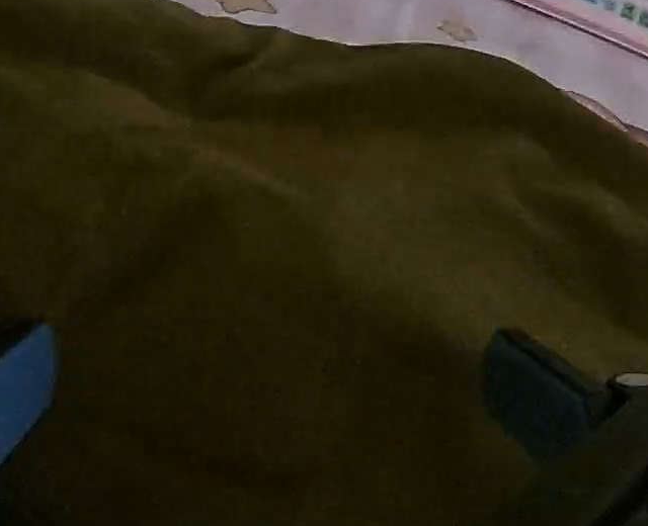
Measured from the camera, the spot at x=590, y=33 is 39.5 cm away.
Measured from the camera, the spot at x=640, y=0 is 38.8 cm away.
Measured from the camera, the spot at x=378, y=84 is 22.0 cm away.
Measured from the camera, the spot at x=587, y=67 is 36.3 cm away.
